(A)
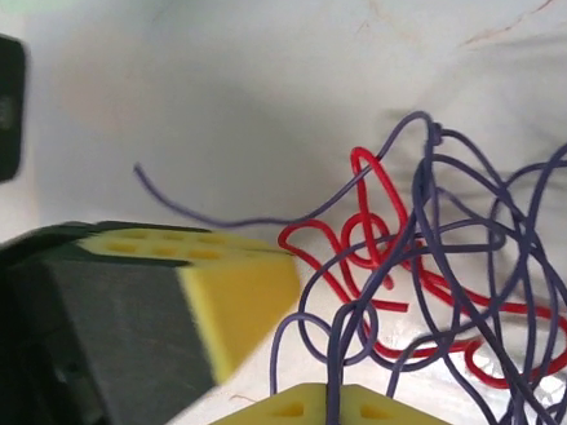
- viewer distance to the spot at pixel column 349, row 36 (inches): 7.0
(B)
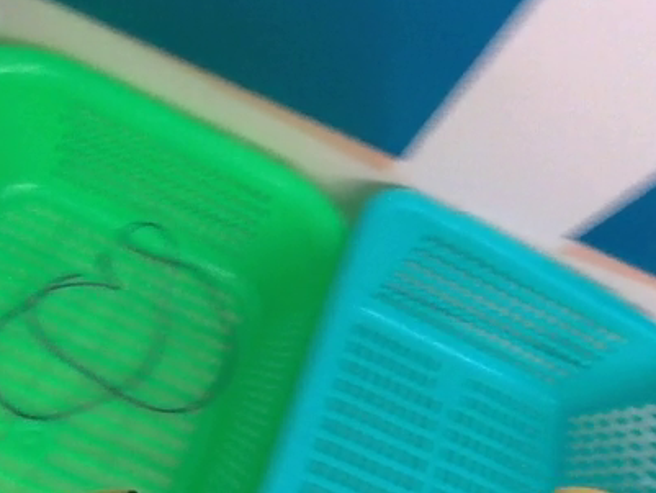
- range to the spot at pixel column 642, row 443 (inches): 16.8
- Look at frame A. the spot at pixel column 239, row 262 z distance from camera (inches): 5.7
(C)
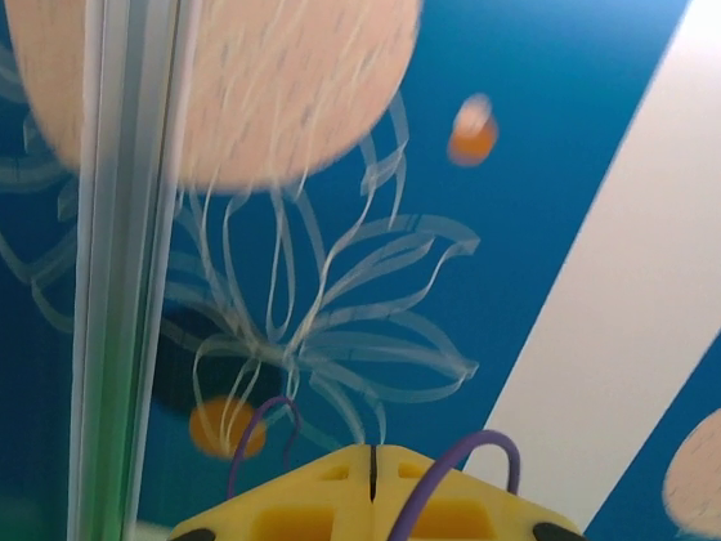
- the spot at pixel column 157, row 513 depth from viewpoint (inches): 17.1
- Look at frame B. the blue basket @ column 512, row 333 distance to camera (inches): 18.5
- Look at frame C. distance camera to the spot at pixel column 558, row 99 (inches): 11.3
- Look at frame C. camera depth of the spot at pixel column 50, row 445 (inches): 12.4
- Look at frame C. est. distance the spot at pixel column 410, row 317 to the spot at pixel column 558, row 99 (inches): 6.4
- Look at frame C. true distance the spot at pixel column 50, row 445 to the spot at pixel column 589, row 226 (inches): 14.4
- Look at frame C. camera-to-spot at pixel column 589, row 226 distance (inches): 12.4
